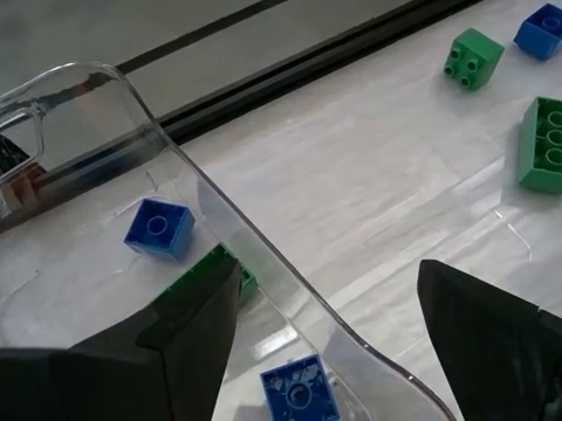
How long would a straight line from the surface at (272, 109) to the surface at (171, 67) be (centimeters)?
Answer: 147.3 centimeters
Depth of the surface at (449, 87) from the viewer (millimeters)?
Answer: 303 millimeters
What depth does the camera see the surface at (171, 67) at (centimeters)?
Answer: 160.9 centimeters
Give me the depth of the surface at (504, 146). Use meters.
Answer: 0.273 meters
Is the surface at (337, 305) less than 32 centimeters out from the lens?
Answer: yes
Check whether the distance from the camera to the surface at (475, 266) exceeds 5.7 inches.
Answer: yes
